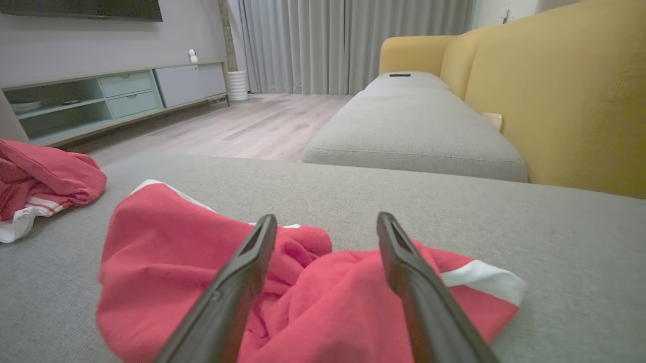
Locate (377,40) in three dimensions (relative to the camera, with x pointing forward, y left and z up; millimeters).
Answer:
(3269, -724, 2148)

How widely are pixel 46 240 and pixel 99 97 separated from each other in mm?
2105

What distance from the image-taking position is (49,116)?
1.529 metres

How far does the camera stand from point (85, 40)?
1.838 meters

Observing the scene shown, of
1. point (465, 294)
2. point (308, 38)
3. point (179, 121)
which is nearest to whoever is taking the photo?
point (465, 294)

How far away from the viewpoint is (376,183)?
1.181 feet

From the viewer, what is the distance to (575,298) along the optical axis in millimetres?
187

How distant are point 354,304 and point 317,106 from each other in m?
3.064

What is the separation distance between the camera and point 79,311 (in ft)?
0.650

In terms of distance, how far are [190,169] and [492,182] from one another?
1.620 feet

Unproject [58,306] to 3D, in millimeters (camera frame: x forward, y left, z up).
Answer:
(203, 230, -91)

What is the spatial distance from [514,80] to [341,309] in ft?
3.245

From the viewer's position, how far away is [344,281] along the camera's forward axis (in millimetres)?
123

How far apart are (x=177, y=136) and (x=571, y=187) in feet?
7.570

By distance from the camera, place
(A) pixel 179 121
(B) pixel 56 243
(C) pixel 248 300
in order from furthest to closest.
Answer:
(A) pixel 179 121, (B) pixel 56 243, (C) pixel 248 300

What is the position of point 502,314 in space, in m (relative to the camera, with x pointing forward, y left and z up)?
(0.164, -0.121, -0.076)

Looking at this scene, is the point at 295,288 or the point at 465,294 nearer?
the point at 295,288

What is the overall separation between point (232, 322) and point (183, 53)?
3552 millimetres

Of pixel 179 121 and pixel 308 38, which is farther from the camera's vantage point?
pixel 308 38

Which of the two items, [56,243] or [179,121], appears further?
[179,121]

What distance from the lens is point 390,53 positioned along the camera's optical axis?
8.346 ft

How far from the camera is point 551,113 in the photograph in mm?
542

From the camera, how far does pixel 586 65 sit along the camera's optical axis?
1.470 ft
